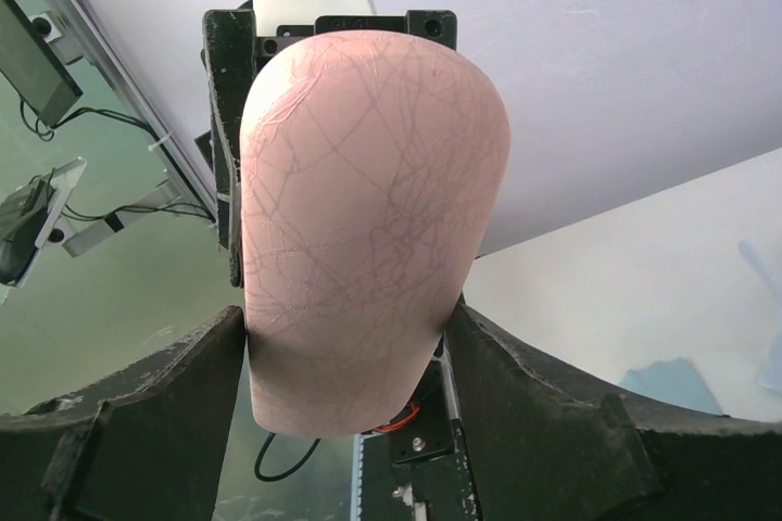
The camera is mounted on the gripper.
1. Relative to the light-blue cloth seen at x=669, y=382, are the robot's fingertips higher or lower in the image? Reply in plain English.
In the image, the robot's fingertips appear higher than the light-blue cloth seen at x=669, y=382.
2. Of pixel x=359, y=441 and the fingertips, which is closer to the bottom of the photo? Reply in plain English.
Pixel x=359, y=441 is closer to the bottom edge than the fingertips.
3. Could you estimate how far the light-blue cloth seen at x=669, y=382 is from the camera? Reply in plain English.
Somewhere near 44 cm.
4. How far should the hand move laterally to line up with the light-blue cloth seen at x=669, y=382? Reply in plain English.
It comes to 30 cm right.
